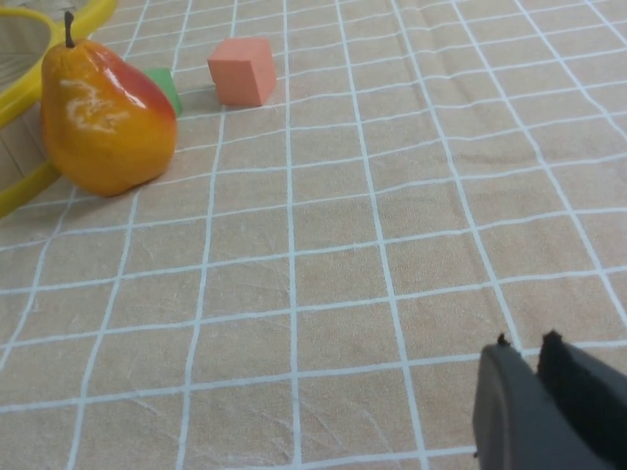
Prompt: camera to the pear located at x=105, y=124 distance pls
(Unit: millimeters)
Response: About 346 mm.

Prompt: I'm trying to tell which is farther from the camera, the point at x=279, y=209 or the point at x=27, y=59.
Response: Looks like the point at x=27, y=59.

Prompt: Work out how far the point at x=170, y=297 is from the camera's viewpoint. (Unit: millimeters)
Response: It's roughly 310 mm from the lens.

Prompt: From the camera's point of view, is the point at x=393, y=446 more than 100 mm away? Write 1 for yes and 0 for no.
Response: 1

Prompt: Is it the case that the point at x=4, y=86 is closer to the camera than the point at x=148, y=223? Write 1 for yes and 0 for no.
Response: 0

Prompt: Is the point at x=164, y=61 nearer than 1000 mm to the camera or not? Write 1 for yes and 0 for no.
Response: 1

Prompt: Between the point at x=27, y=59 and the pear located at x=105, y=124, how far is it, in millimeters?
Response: Straight line: 206 mm.

